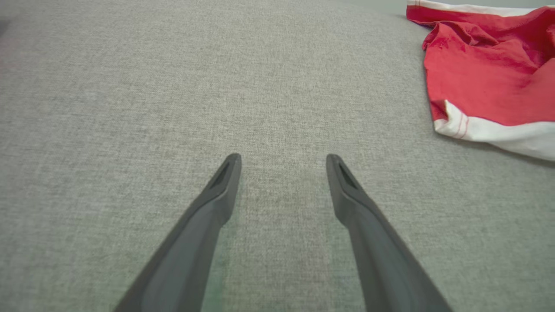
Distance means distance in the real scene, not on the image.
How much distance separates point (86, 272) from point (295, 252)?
8.7cm

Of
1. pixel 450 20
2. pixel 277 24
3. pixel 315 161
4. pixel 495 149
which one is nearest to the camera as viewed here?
pixel 315 161

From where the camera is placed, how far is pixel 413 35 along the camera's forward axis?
0.798ft

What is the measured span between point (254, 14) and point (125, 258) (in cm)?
22.9

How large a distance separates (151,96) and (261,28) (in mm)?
122

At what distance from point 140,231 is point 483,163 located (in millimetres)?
207

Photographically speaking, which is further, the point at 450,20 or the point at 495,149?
the point at 450,20

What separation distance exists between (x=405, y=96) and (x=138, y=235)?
0.194 m

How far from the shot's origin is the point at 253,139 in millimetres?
123

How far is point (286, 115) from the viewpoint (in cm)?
13.6

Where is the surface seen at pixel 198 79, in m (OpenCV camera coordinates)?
(-0.054, -0.048, 0.145)

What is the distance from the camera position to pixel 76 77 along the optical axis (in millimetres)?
132

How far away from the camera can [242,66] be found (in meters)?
0.159

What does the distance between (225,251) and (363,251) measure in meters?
0.058

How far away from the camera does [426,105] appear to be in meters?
0.162

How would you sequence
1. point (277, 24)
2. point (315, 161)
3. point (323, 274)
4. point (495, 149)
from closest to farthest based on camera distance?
1. point (323, 274)
2. point (315, 161)
3. point (495, 149)
4. point (277, 24)

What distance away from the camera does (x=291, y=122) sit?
13.3 centimetres

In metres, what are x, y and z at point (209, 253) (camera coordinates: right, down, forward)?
(-0.023, 0.035, 0.071)

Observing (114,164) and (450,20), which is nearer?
(114,164)

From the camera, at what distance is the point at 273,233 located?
3.87 inches

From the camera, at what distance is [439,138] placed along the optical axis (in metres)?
0.144

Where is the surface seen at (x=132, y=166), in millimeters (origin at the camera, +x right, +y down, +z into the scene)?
(-74, 9, 105)

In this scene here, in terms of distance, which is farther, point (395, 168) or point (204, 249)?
point (395, 168)
